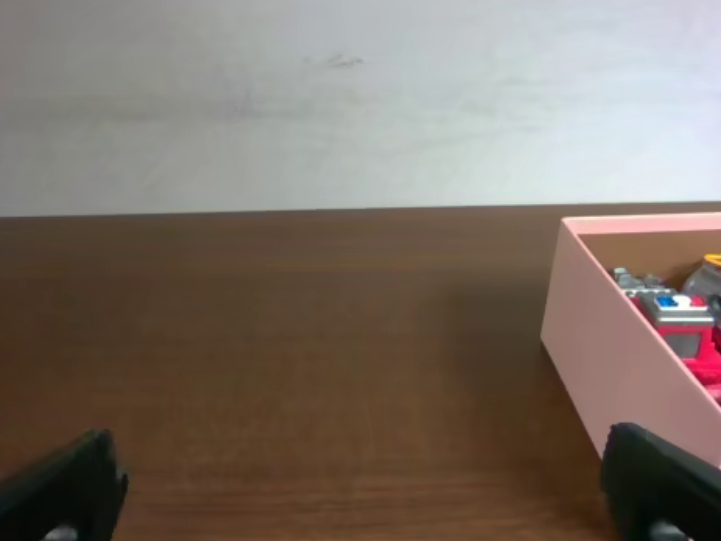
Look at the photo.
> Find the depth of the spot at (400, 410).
33.0 centimeters
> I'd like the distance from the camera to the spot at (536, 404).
32.8 centimeters
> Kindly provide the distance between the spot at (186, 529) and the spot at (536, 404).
22.2 centimeters
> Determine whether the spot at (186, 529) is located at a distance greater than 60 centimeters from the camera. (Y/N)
N
